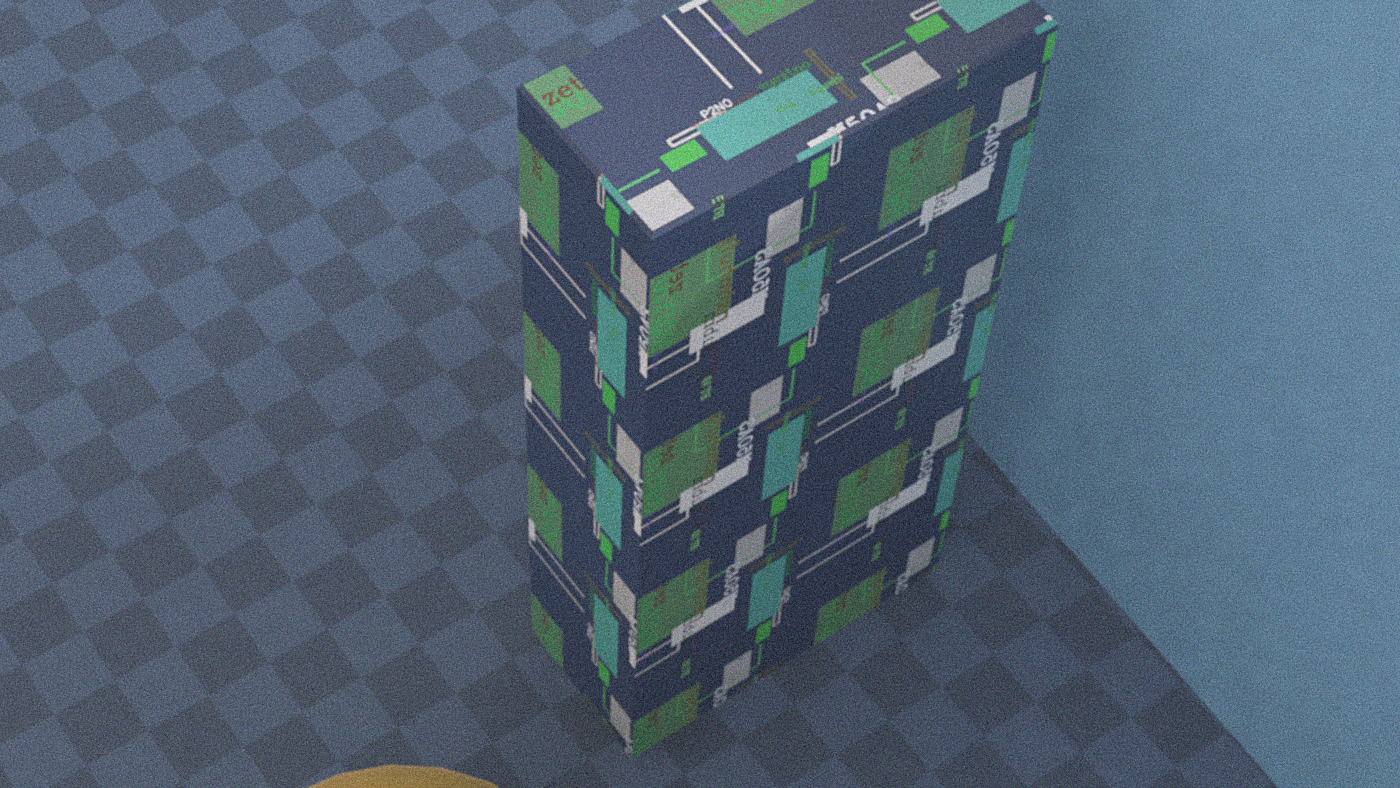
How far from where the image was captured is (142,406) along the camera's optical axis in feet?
1.957

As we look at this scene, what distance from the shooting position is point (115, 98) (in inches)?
25.64

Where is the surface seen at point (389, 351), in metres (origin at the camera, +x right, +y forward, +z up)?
(-0.074, 0.609, 0.010)

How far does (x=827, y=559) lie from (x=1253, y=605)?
0.089 m

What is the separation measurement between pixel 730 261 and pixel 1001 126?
0.195ft

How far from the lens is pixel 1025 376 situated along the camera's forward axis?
56.4 centimetres

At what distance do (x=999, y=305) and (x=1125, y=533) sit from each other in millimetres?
57

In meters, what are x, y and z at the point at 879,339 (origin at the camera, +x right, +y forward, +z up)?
(0.034, 0.477, 0.010)

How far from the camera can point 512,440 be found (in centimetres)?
59.5

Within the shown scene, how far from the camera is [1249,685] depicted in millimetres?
541

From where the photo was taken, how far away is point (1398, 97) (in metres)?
0.412

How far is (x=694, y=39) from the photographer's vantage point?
1.396 feet

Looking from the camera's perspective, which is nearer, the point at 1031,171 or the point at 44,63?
the point at 1031,171

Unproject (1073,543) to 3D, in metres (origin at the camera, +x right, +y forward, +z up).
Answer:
(0.086, 0.581, -0.034)

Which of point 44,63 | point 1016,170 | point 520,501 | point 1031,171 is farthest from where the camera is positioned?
point 44,63

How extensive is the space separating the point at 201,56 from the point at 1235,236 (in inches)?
11.96

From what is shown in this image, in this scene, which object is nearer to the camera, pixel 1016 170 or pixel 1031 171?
pixel 1016 170

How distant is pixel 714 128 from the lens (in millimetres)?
414

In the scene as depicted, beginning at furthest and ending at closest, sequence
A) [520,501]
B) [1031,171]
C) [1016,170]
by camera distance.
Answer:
1. [520,501]
2. [1031,171]
3. [1016,170]

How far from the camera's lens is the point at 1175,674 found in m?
0.566

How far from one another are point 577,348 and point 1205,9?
126 millimetres

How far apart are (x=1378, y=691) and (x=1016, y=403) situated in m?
0.113

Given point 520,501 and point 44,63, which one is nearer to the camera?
point 520,501
